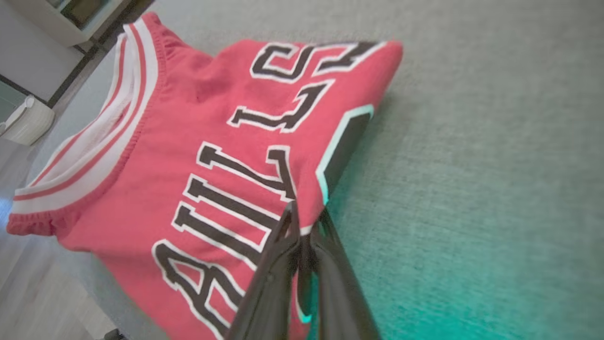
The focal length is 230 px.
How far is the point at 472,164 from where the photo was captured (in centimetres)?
9.0

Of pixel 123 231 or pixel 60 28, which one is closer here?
pixel 123 231

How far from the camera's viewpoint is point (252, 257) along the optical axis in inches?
3.98

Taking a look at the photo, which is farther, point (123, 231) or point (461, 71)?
point (123, 231)

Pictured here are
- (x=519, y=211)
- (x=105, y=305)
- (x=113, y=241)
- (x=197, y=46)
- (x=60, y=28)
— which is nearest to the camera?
(x=519, y=211)

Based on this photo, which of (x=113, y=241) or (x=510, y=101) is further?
(x=113, y=241)

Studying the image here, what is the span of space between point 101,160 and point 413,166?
0.18 metres

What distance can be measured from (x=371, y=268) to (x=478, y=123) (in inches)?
2.92

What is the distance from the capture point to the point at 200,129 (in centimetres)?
13.6

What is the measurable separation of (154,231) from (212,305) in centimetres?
5.3

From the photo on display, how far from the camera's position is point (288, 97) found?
0.381ft

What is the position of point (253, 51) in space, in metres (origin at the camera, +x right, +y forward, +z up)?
(-0.029, 0.133, 0.080)

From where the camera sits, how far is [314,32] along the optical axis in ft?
0.51

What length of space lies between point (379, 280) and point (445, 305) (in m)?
0.02

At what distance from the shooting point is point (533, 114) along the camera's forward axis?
0.09 metres

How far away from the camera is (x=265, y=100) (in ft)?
0.41

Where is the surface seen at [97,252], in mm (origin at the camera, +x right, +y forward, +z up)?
(-123, 136, -38)

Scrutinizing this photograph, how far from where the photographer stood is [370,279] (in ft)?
0.31

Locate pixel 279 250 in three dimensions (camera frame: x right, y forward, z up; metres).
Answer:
(-0.007, 0.073, -0.019)

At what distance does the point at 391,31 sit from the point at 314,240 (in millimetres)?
127

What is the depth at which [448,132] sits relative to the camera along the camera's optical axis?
98 millimetres

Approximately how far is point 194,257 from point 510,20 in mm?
187

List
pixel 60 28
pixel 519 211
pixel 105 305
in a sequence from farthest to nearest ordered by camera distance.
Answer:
pixel 60 28
pixel 105 305
pixel 519 211
